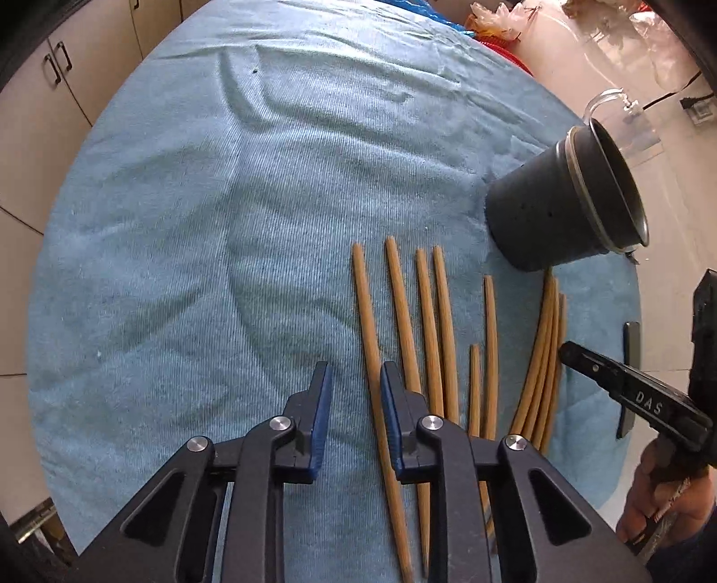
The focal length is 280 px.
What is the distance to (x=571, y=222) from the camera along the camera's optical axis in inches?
4.43

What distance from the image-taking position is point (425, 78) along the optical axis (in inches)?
7.24

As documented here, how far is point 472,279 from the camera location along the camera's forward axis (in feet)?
0.527

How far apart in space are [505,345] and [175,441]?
0.657 feet

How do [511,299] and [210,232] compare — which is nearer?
[210,232]

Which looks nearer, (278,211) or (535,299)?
(278,211)

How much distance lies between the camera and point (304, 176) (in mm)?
139

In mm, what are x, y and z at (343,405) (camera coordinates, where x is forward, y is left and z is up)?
(127, 6, -52)

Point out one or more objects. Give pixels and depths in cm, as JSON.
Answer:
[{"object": "wooden chopsticks", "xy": [406, 323], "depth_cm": 13.8}, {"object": "blue terry towel", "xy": [188, 215], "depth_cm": 11.7}, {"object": "dark utensil cup", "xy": [551, 211], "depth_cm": 12.1}]

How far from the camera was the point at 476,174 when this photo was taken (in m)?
0.177

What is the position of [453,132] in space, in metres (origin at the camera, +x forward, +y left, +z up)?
(0.180, -0.076, 0.132)

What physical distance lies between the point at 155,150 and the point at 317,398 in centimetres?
16.6

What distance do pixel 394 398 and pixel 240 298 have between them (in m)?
0.082

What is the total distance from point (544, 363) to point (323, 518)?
180 mm

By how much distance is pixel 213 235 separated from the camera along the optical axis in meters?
0.121

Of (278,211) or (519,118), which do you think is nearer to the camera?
(278,211)

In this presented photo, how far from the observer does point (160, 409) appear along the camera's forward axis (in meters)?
0.100

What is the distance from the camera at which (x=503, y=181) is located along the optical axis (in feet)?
0.519
